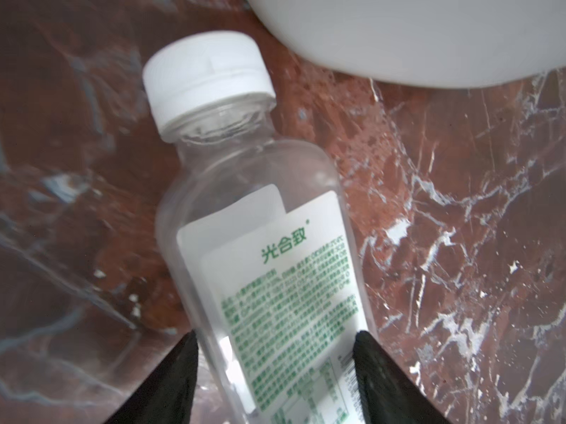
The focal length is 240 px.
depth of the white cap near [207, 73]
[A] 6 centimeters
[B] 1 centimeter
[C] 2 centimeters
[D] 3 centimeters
[A]
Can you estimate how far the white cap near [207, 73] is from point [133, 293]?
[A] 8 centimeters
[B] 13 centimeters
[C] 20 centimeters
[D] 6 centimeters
[A]
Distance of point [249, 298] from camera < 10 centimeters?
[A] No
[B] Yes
[B]
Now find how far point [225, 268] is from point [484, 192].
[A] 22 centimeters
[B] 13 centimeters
[A]
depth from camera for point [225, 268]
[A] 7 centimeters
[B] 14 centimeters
[A]
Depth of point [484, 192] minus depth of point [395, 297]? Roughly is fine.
3 centimeters
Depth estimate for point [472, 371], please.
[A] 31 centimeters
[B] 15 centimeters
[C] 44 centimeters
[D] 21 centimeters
[D]
